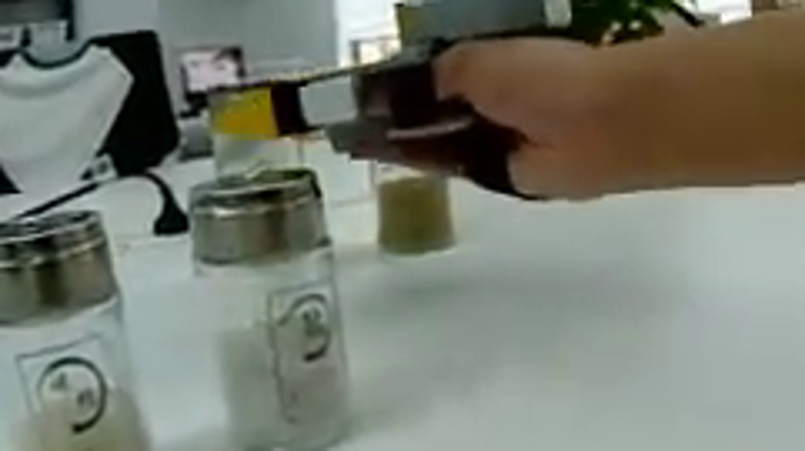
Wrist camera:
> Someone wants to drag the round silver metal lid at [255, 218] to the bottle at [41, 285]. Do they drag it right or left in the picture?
left
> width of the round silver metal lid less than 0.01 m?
no
